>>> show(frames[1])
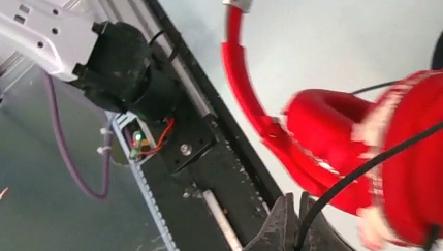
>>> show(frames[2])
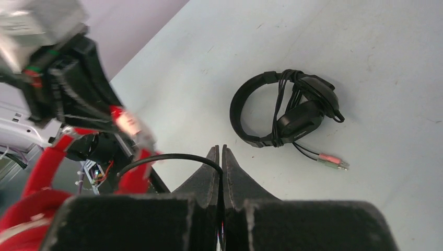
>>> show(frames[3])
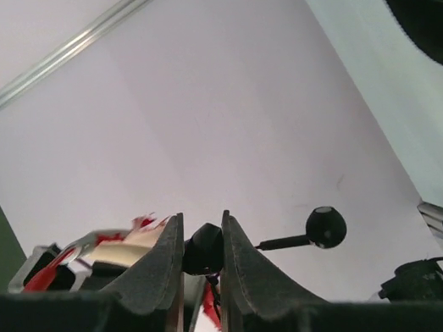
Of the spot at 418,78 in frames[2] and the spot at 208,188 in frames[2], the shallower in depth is the spot at 208,188 in frames[2].
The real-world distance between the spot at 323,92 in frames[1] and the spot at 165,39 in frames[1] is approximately 18 inches.
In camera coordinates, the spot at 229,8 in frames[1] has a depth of 11 inches.
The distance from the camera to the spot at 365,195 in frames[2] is 13 inches.
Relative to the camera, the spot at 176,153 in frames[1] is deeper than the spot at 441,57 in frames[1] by 6 inches.
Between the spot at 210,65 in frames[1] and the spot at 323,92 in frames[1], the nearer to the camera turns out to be the spot at 323,92 in frames[1].
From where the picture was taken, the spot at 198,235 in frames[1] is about 20 inches away.
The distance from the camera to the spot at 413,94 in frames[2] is 15 inches.
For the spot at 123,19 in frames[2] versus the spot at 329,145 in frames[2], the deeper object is the spot at 123,19 in frames[2].
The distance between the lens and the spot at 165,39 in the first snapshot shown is 26 inches.
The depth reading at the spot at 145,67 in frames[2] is 27 inches.
